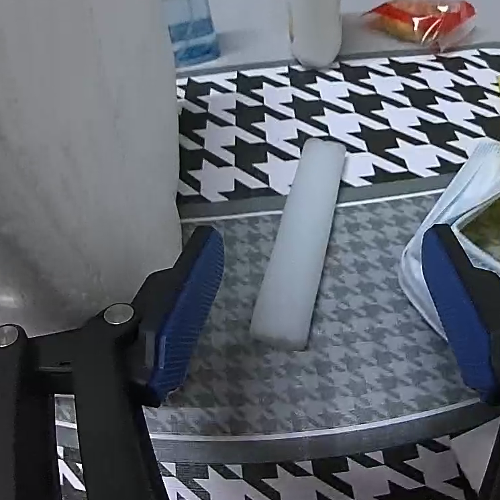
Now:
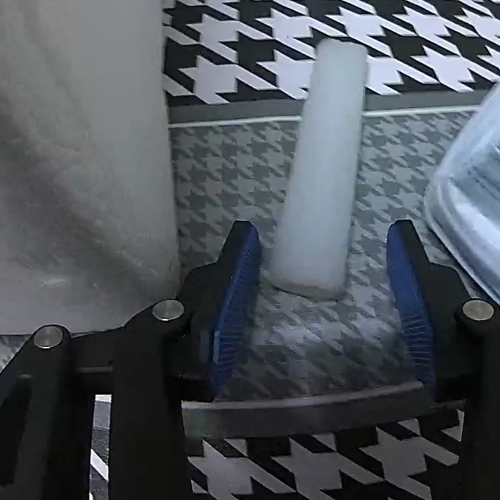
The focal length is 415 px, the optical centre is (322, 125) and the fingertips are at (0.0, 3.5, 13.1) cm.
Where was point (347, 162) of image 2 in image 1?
[319, 243]
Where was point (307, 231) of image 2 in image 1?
[282, 298]
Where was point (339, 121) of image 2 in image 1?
[314, 209]
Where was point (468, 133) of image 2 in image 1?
[432, 212]
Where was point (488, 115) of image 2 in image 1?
[452, 194]
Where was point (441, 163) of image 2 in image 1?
[407, 242]
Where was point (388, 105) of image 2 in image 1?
[362, 195]
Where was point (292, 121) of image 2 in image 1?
[280, 214]
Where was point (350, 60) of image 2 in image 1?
[328, 156]
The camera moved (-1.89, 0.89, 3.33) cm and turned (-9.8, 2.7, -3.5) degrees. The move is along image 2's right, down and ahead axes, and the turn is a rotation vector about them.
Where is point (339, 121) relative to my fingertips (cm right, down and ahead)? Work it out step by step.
In image 1: (314, 209)
Lens distortion: small
Without the rotation = (314, 209) rotated by (9.8, -2.7, 3.5) degrees = (292, 136)
Shift in x = 292 − 339 = -47 px
Pixels from centre = 292 − 322 = -30 px
Depth = (focal length × move right − pixels from centre × move ahead) ÷ shift = (415 × (-1.89) − (-30) × 3.33) ÷ (-47) = (-784.35 − (-99.9)) ÷ (-47) = -684.45 ÷ (-47) = 14.6 cm
Right of the camera = (x − centre x) × depth ÷ focal length = (339 − 322) × 14.6 ÷ 415 = 0.6 cm
Down from the camera = (y − centre y) × depth ÷ focal length = (121 − 125) × 14.6 ÷ 415 = -0.1 cm
Offset = (right, down, depth) − fingertips = (0.6, -0.1, 14.6) − (0.0, 3.5, 13.1) = (0.6, -3.6, 1.5) cm
Between the fingers? no
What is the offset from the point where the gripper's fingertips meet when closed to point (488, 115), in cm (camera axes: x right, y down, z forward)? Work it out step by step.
In image 1: (452, 194)
Lens distortion: too large to triangulate
Depth by eye ≈ 15.1 cm
Right of the camera ≈ 6.4 cm
Down from the camera ≈ -0.4 cm
Offset = (right, down, depth) − fingertips = (6.4, -0.4, 15.1) − (0.0, 3.5, 13.1) = (6.4, -3.9, 2.0) cm
Between the fingers? no
